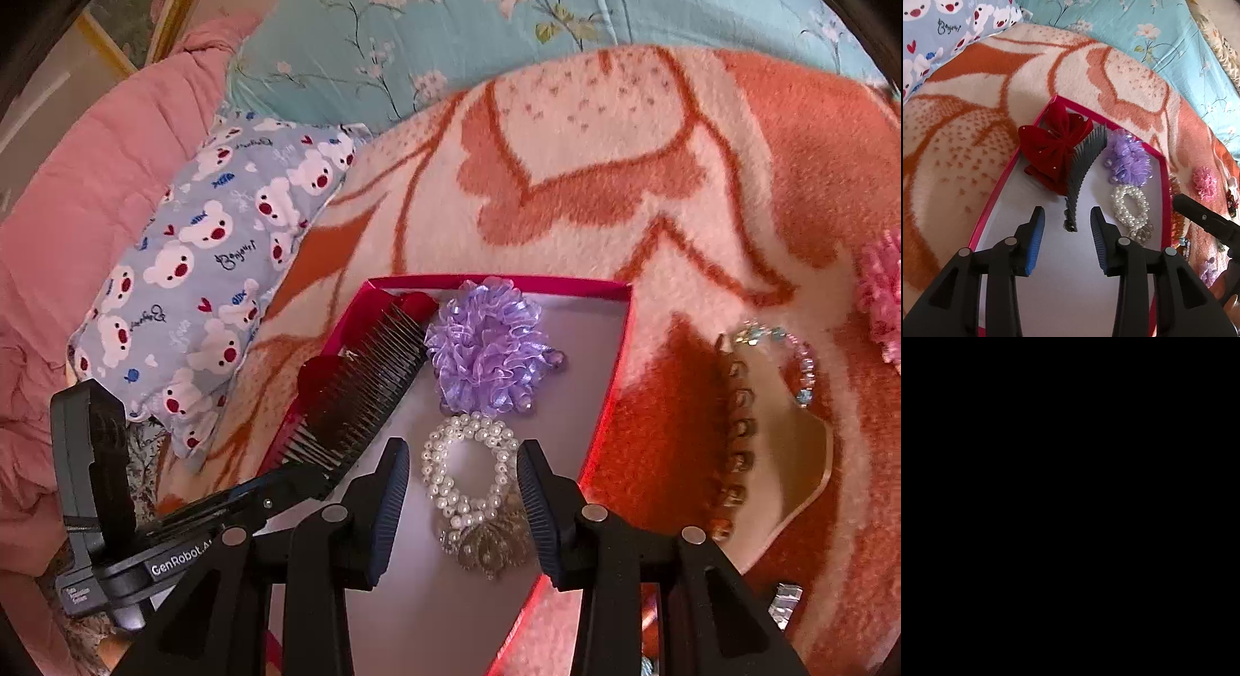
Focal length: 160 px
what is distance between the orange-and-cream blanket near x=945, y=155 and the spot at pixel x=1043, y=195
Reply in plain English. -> Best guess: 4.7 inches.
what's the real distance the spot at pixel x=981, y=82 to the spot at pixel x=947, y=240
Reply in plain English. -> Roughly 9.1 inches.
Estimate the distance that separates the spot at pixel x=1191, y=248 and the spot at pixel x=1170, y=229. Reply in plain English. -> The distance is about 5.4 inches.
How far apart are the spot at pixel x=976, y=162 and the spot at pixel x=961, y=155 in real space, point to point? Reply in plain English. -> The distance is about 0.8 inches.
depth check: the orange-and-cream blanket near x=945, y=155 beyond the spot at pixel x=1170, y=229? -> No.
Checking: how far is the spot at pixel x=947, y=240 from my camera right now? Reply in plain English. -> 4.0 inches from the camera.
